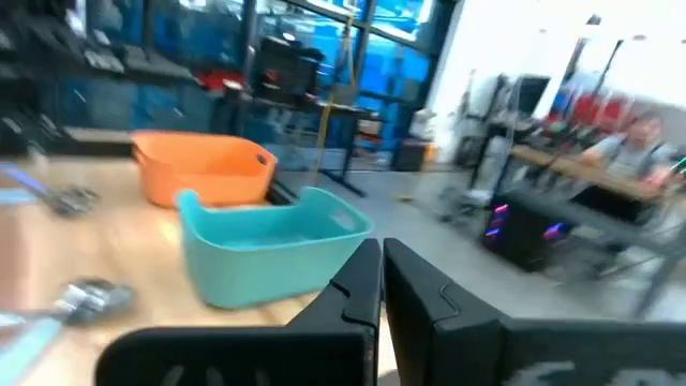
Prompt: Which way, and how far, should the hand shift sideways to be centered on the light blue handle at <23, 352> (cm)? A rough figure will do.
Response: 25 centimeters left

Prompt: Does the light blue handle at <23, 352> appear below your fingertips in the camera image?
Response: yes

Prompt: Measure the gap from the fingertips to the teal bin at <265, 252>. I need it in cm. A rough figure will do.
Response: about 22 centimeters

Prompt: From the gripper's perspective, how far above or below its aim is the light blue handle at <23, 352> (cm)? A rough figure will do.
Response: 14 centimeters down

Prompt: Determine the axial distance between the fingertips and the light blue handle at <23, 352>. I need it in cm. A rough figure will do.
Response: about 10 centimeters

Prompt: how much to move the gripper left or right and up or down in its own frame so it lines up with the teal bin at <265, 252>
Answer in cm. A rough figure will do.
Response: 9 centimeters left, then 10 centimeters down

